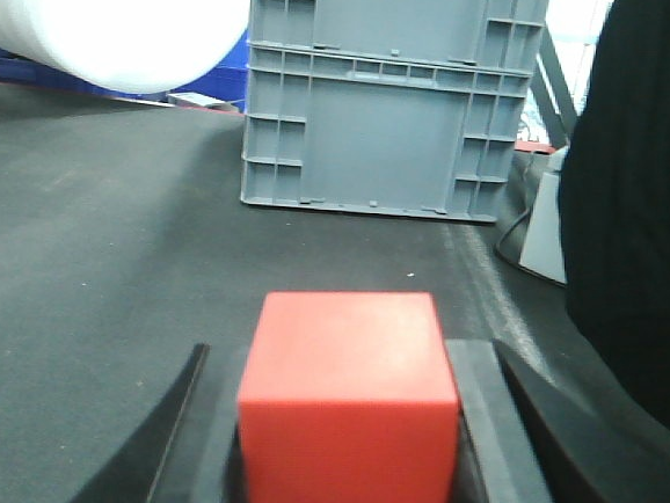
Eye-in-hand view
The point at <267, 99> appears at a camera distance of 78.2cm.
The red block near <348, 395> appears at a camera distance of 8.5cm.
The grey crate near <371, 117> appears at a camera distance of 80.2cm.
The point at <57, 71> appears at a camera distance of 138.9cm.
